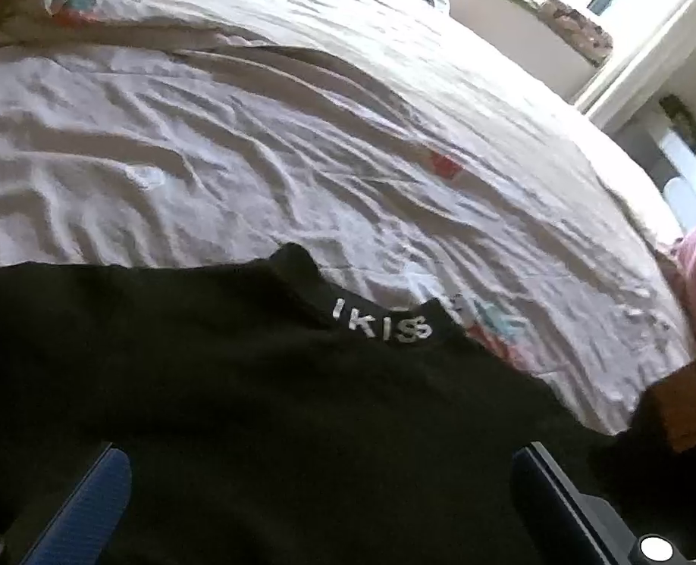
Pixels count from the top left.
Relative to the camera, the black garment at pixel (242,416) sits at a depth of 0.24 meters.
Relative to the camera, the spot at (598,54) sits at a depth of 2.37 meters.
Relative to the camera, the spot at (475,393) sits at a depth of 0.35 meters.
Relative to the camera, the bed at pixel (242,128) sits at a depth of 0.41 meters.
Relative to the camera, the spot at (513,122) sits at a depth of 0.93 meters.
Relative to the camera, the spot at (547,24) sits at a depth of 2.31 meters.
The depth of the spot at (324,167) is 0.44 meters.
Of the two, the spot at (368,33) and the spot at (264,123), the farther is the spot at (368,33).
